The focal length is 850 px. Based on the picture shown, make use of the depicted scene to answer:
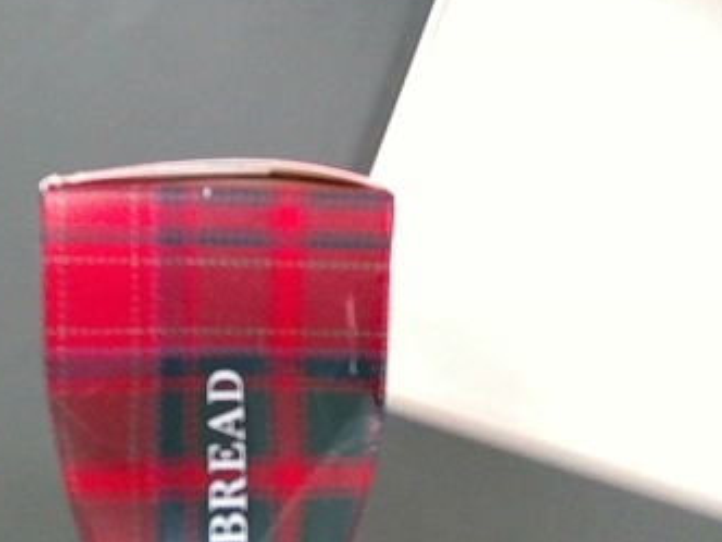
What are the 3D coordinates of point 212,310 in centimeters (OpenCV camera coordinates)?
(-1.4, 0.4, 8.1)

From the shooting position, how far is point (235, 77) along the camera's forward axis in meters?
0.427

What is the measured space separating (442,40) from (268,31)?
87 millimetres

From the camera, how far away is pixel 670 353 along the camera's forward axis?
19.12 inches

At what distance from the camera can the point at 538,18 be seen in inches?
17.22

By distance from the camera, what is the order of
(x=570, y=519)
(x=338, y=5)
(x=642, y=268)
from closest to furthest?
(x=338, y=5) < (x=642, y=268) < (x=570, y=519)

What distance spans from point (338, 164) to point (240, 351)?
14.44 inches

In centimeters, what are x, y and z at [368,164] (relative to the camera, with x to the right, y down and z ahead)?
(0.3, -5.5, 44.5)

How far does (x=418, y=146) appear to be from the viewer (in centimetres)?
44.4

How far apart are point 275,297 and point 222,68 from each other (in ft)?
1.194

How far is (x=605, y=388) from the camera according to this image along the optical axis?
19.18 inches

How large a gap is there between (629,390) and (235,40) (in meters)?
0.289

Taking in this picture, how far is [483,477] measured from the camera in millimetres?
493

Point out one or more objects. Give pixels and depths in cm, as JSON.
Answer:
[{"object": "box", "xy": [218, 475], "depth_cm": 8.0}, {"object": "beige tray", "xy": [675, 257], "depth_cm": 47.2}]

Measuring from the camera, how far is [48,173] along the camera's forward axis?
426mm

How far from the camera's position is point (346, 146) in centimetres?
44.1

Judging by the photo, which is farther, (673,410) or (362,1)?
(673,410)

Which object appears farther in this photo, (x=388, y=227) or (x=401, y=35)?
(x=401, y=35)
